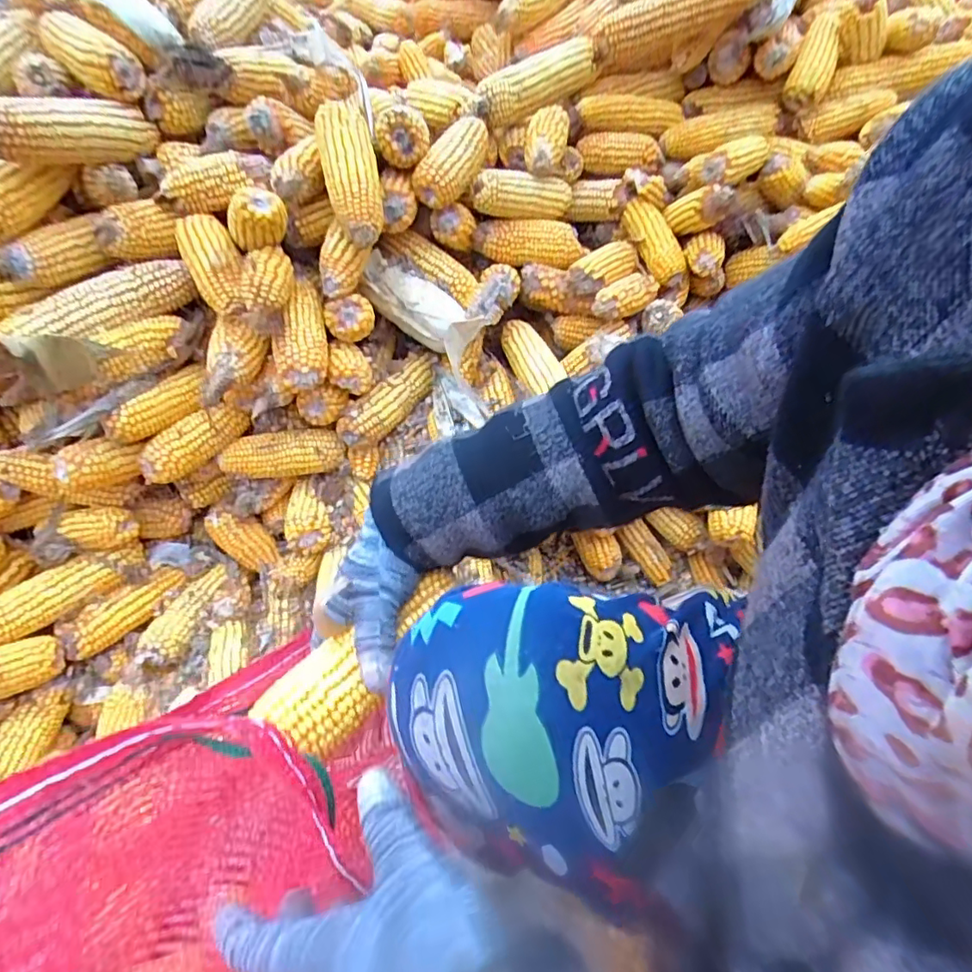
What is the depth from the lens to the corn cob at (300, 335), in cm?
60.2
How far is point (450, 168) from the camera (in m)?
0.640
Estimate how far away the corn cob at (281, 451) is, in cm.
66.9
